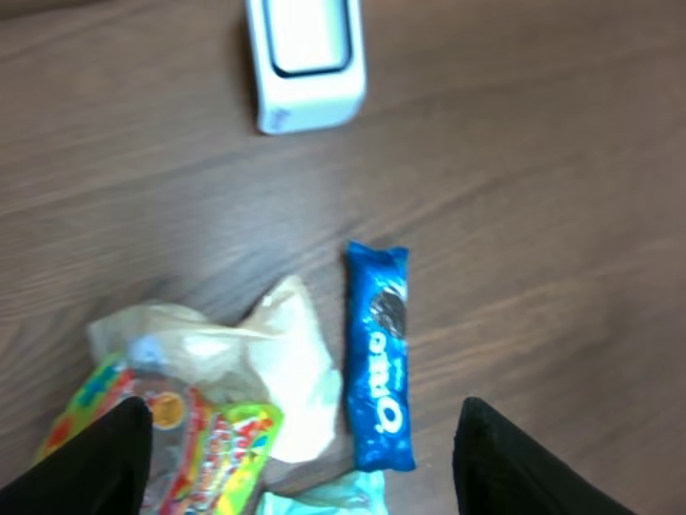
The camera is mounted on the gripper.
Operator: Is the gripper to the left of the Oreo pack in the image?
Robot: yes
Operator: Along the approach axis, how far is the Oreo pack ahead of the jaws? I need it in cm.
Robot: 25 cm
